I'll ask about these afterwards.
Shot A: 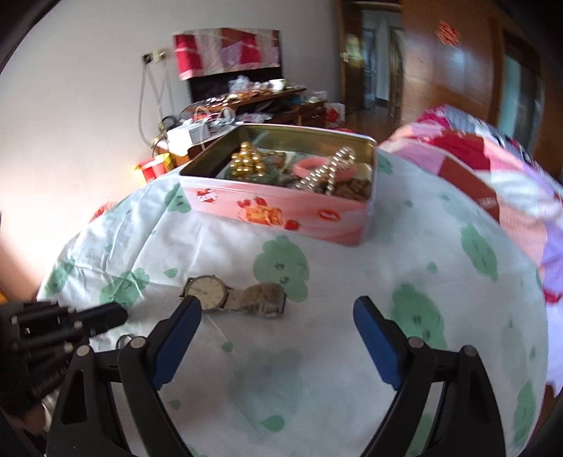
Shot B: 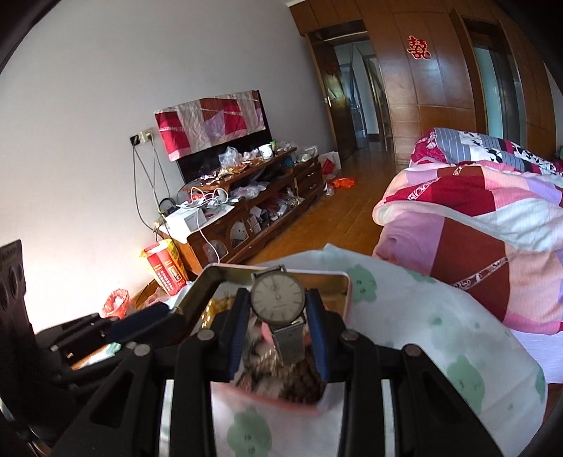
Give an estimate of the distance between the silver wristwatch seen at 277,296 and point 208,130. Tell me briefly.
~1495 millimeters
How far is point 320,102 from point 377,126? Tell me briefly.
Approximately 1501 millimeters.
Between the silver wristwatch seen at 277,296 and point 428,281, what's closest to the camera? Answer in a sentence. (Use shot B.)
The silver wristwatch seen at 277,296 is closer.
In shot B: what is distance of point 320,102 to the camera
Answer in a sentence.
That's 2451 millimeters.
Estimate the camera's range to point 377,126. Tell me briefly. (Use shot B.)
Maybe 3230 millimeters.
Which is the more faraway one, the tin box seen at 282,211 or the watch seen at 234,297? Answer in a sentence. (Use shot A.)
I'd go with the tin box.
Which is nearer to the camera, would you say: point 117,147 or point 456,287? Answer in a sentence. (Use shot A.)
Point 456,287 is nearer the lens.
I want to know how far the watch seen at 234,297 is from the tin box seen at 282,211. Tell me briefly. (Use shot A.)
Best guess: 84 millimeters.
